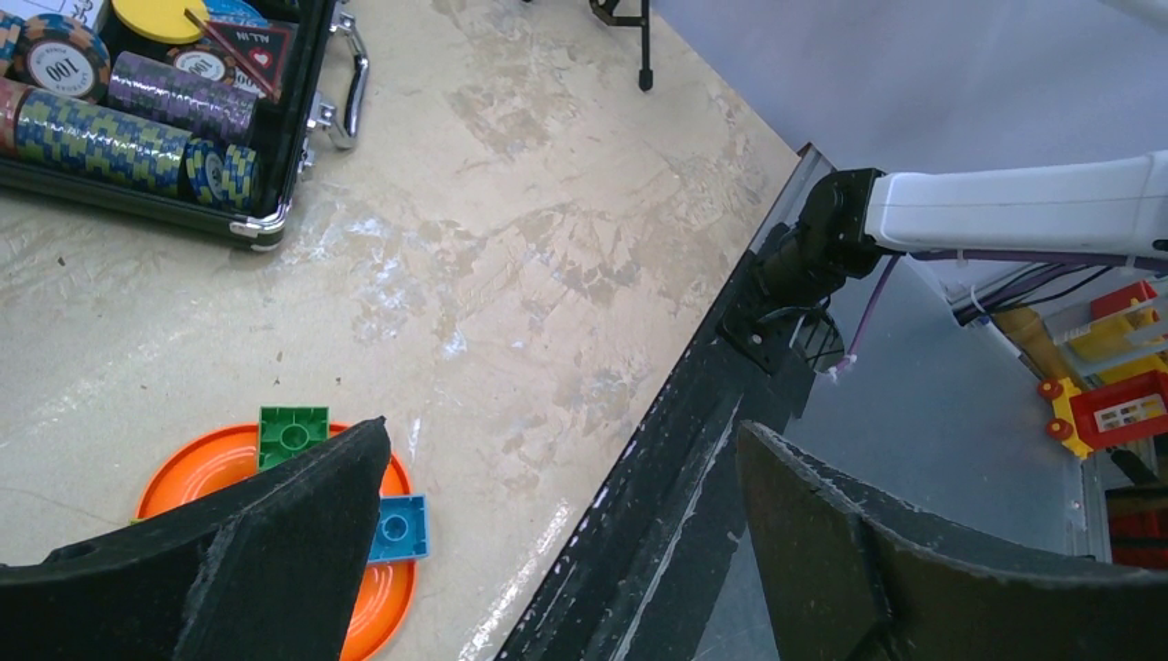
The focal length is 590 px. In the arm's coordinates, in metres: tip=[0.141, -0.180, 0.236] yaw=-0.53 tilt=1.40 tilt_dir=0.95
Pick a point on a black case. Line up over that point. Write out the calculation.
Black case: pixel (302, 113)
Where the gripper would land: (389, 557)
Offset right in the image ≈ -0.103 m
Offset up in the image ≈ 0.256 m
Image right, in the arm's axes = (cos(yaw), sin(yaw)) = (cos(-0.53), sin(-0.53)) = (0.863, -0.506)
Image up, in the arm's axes = (-sin(yaw), cos(yaw)) = (0.506, 0.863)
Move = offset right × image right + offset up × image up = -0.103 × (0.863, -0.506) + 0.256 × (0.506, 0.863) = (0.041, 0.273) m
Target = tip + move = (0.141, -0.180) + (0.041, 0.273) = (0.182, 0.093) m
Distance to move = √(0.041² + 0.273²) = 0.276 m
Lined up to begin with (within 0.02 m)? 0.276 ≥ 0.02, so no
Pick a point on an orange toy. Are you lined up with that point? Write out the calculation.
Orange toy: pixel (212, 464)
Where the gripper would land: (389, 557)
Offset right in the image ≈ -0.089 m
Offset up in the image ≈ 0.039 m
Image right, in the arm's axes = (cos(yaw), sin(yaw)) = (cos(-0.53), sin(-0.53)) = (0.863, -0.506)
Image up, in the arm's axes = (-sin(yaw), cos(yaw)) = (0.506, 0.863)
Move = offset right × image right + offset up × image up = -0.089 × (0.863, -0.506) + 0.039 × (0.506, 0.863) = (-0.057, 0.079) m
Target = tip + move = (0.141, -0.180) + (-0.057, 0.079) = (0.084, -0.101) m
Distance to move = √((-0.057)² + 0.079²) = 0.097 m
Lined up (within 0.02 m)? 0.097 ≥ 0.02, so no
